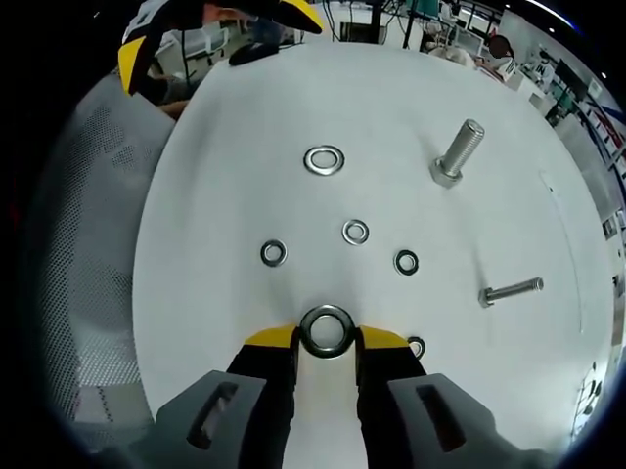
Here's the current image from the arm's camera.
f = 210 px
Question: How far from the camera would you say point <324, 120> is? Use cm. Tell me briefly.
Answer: Somewhere near 19.2 cm.

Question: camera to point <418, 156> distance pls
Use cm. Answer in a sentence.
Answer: I'd say 17.3 cm.

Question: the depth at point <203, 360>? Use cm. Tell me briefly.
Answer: Roughly 11.1 cm.

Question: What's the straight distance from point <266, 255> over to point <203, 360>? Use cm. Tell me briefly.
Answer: roughly 9.2 cm

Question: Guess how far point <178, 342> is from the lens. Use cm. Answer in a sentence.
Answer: It's about 11.5 cm away.

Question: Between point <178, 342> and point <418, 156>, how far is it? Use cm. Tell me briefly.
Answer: 26.2 cm or so.

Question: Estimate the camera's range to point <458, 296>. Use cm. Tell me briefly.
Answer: Depth: 12.5 cm.

